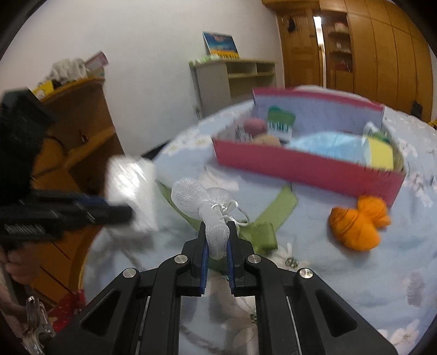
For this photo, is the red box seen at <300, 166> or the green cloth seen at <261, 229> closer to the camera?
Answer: green cloth
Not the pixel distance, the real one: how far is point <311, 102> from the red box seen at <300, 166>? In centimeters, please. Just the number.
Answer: 17.3
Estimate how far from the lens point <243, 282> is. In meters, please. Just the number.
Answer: 0.068
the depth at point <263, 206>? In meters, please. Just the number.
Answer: 0.177
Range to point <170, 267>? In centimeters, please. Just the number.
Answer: 7.0
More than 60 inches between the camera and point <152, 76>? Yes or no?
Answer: No.
